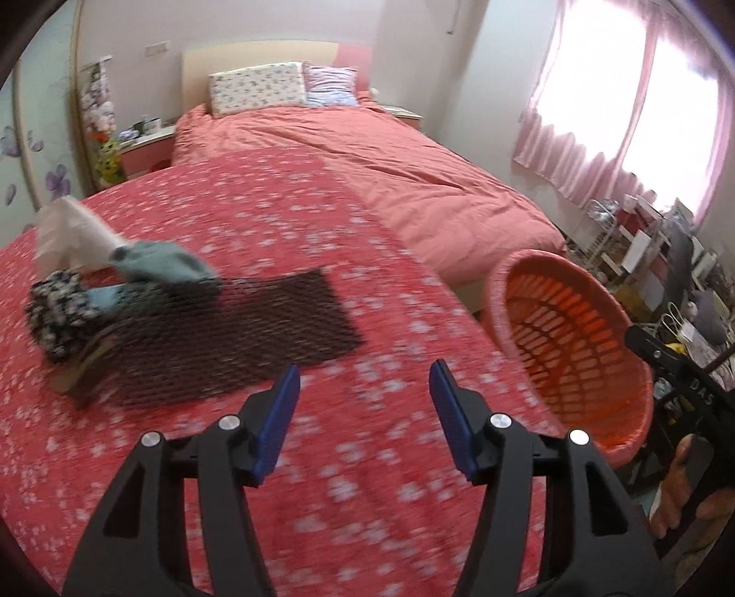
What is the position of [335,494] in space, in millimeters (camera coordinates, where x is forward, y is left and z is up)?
(114, 16, -95)

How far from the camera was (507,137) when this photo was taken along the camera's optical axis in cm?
207.0

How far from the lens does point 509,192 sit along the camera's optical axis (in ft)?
3.56

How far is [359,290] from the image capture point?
0.680 feet

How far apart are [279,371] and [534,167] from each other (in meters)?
2.62

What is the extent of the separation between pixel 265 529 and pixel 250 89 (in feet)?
6.82

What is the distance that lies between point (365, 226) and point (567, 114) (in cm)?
246.4

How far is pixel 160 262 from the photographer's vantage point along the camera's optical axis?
15.0 cm

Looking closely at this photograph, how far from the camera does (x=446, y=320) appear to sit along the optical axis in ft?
0.66

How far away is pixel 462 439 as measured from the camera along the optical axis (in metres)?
0.07

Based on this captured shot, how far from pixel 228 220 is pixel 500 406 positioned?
0.903 feet

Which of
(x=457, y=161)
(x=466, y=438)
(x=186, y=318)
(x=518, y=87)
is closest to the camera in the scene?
(x=466, y=438)

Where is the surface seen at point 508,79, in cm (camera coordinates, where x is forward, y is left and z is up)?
(174.5, -131.5, 205.0)

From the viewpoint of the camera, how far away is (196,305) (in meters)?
0.16

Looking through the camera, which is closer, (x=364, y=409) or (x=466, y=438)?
(x=466, y=438)

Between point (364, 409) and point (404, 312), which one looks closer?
point (364, 409)

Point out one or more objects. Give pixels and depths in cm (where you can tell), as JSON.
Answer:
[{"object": "red flowered table", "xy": [284, 487], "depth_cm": 11.2}, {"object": "dark mesh mat", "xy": [238, 329]}]

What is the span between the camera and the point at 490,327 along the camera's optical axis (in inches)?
9.02
